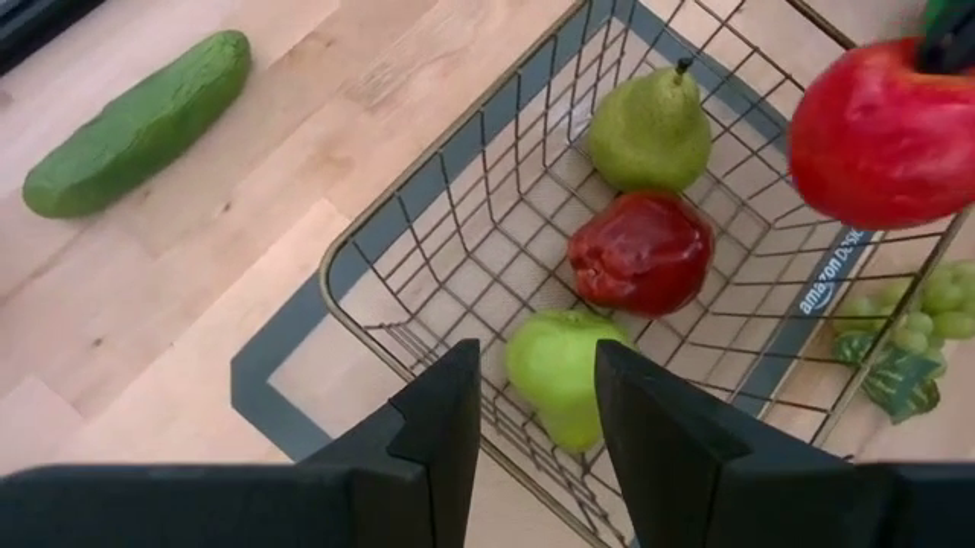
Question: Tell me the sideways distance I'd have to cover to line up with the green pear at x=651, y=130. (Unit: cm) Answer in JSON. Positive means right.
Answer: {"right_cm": 8.5}

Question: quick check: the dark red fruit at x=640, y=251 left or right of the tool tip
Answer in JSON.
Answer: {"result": "right"}

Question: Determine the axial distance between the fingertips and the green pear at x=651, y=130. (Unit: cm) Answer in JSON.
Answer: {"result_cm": 21.1}

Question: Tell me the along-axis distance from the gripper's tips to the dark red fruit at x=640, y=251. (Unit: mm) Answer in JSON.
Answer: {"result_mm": 167}

